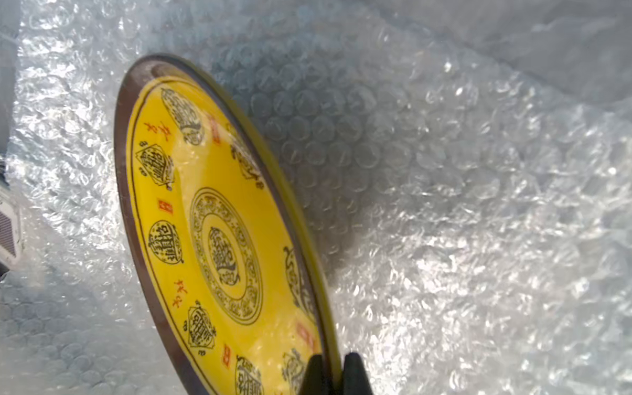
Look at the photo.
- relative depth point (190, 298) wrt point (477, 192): 6.4 centimetres.
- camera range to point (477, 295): 12.5 centimetres.
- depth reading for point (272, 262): 13.0 centimetres.
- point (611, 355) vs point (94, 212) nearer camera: Point (611, 355).
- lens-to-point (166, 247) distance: 17.6 centimetres.
